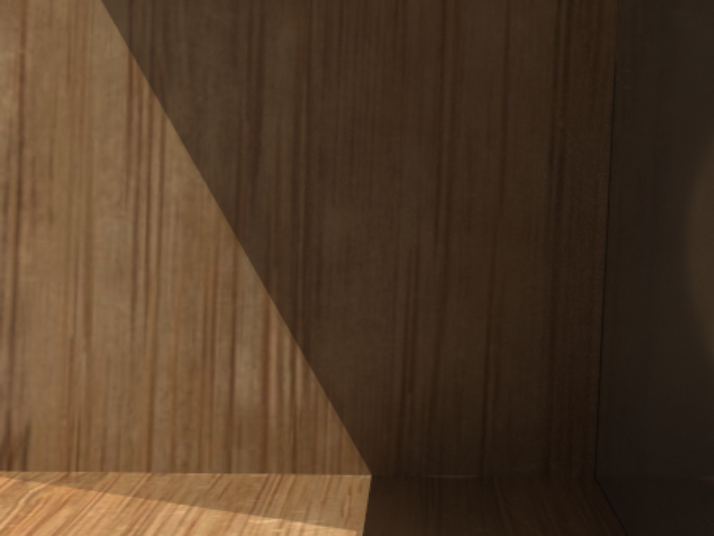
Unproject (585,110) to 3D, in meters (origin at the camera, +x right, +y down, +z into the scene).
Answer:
(0.10, -0.07, 0.62)

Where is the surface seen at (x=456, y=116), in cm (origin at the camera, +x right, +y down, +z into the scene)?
(4, -7, 62)

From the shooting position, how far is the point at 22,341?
635mm

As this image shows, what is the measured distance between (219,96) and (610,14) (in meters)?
0.17

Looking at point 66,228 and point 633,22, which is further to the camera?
point 66,228

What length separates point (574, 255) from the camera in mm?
621

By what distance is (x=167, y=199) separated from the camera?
627 millimetres

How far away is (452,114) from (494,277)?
75 millimetres

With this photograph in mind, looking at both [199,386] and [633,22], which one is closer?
[633,22]

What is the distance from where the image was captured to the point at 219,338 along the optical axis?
0.63 meters

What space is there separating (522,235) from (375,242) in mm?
65

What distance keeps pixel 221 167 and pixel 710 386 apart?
295 millimetres

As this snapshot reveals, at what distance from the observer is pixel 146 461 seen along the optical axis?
0.64 meters

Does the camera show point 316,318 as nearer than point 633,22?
No

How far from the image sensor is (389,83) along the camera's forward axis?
2.03 feet

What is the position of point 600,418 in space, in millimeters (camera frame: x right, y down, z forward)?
(108, 68, 617)

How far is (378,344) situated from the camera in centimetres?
63

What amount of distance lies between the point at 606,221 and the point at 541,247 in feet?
0.11

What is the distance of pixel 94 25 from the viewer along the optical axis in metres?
0.62

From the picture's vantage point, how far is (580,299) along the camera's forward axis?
623 mm

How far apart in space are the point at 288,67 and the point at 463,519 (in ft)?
0.69
